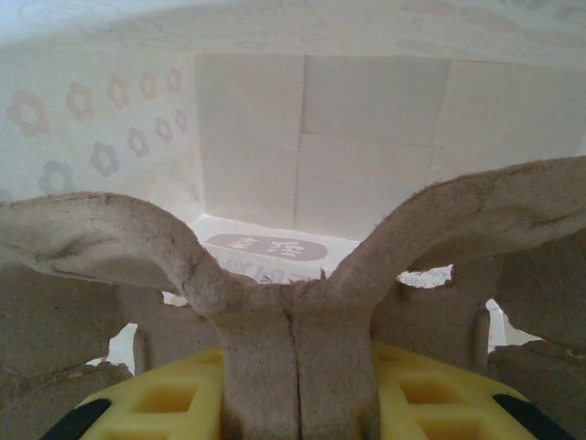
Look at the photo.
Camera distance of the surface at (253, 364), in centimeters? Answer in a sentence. Measured from the camera, the surface at (253, 364) is 6.3 cm away.
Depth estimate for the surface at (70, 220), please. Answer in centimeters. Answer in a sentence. The camera sees the surface at (70, 220) at a depth of 7.2 cm.
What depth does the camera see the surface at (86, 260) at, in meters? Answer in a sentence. Seen from the camera, the surface at (86, 260) lies at a depth of 0.082 m.
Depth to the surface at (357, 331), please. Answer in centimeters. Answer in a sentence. From the lens, the surface at (357, 331) is about 6.6 cm away.
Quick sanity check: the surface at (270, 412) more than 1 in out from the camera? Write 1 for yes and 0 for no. 1
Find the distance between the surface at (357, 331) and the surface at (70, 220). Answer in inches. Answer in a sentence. The segment joining the surface at (357, 331) and the surface at (70, 220) has a length of 2.4 in.
